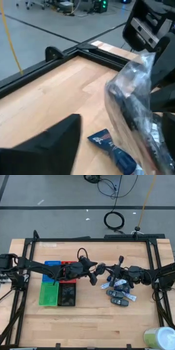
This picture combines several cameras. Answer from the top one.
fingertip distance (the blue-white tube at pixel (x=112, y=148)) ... 0.18 m
